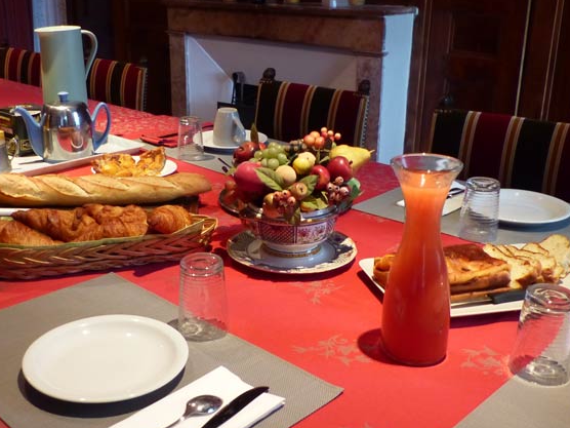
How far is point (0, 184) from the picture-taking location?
48.4 inches

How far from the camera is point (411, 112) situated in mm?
3286

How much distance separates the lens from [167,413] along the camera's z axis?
74cm

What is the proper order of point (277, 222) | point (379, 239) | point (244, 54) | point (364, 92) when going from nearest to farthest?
point (277, 222)
point (379, 239)
point (364, 92)
point (244, 54)

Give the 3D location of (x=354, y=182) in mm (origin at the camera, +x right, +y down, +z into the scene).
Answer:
(108, -50, 1115)

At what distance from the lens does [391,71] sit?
3142 millimetres

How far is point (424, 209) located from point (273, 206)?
0.94 feet

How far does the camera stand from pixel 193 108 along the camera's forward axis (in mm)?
4082

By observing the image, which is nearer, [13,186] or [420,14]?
[13,186]

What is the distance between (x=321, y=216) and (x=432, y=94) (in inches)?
89.8

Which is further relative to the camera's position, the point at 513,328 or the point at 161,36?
the point at 161,36

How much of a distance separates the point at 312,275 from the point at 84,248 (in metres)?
0.36

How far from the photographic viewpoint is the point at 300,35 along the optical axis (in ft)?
11.0

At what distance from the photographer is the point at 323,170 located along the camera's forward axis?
3.50 ft

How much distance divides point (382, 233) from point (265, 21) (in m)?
2.46

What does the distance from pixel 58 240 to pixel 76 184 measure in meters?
0.18

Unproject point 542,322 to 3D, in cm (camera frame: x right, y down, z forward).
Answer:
(29, 12, 83)

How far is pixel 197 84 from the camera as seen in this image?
158 inches

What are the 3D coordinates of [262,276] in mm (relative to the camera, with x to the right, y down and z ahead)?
(-35, 98, 1098)

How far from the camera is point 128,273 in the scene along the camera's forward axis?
111 centimetres

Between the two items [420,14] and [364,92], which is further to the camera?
[420,14]

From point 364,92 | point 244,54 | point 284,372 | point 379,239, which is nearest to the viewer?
point 284,372

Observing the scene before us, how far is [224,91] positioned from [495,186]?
9.34ft
